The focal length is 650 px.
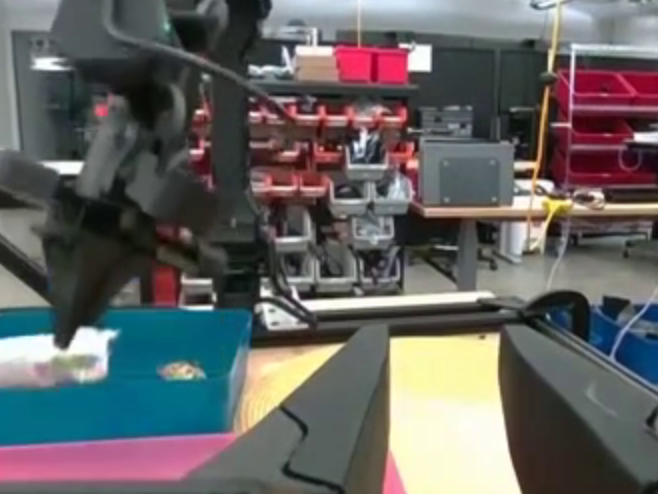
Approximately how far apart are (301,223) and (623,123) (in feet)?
6.170

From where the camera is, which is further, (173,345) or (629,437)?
(173,345)

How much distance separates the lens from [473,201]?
7.883 ft

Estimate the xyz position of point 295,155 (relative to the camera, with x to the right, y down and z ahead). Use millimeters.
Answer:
(-123, -349, 2462)

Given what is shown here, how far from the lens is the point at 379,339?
98mm

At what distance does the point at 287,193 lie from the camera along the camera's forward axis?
2.435 metres

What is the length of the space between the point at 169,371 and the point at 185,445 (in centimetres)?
22.4

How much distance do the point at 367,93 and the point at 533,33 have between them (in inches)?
118.38

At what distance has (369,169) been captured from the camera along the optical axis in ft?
7.775

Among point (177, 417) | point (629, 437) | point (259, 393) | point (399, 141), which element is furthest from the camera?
point (399, 141)

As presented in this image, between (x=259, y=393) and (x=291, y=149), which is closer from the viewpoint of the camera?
(x=259, y=393)

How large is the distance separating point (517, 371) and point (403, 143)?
2.404 metres

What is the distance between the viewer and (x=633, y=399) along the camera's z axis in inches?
2.91

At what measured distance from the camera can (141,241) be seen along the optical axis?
1.460ft

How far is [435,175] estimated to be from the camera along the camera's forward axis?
7.738ft

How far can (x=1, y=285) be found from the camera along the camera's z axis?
3660mm

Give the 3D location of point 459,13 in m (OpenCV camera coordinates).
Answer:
(0.977, -1.751, 4.738)

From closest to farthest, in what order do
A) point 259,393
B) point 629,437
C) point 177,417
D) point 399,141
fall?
1. point 629,437
2. point 177,417
3. point 259,393
4. point 399,141

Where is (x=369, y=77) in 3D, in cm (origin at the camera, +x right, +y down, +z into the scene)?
(15.5, -64.0, 241.8)

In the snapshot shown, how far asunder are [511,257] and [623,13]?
2.406m

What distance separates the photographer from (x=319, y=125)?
2403mm

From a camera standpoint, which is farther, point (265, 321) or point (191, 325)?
point (265, 321)

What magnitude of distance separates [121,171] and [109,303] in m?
0.089
